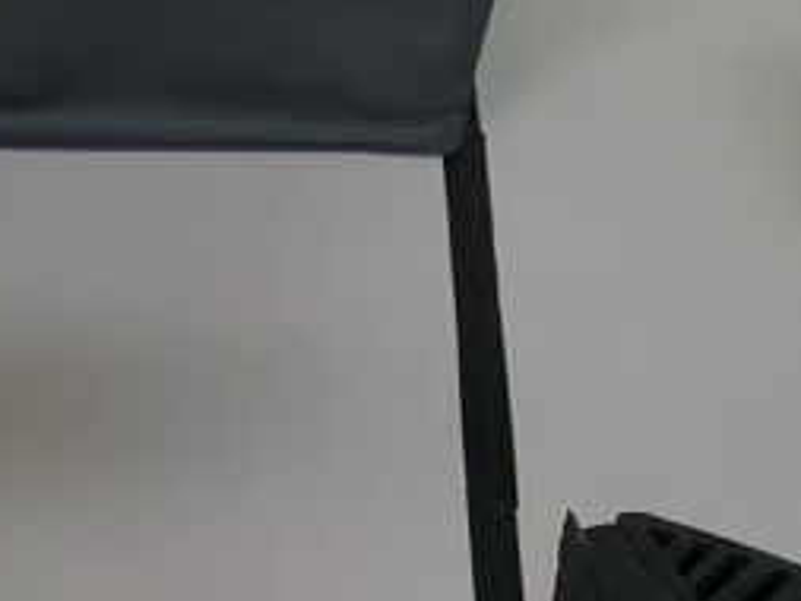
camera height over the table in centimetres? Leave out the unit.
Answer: 43.5
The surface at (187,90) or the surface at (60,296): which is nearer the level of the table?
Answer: surface at (60,296)
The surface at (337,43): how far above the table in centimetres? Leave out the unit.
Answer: 5.9
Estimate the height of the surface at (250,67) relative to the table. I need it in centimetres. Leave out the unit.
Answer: 4.4
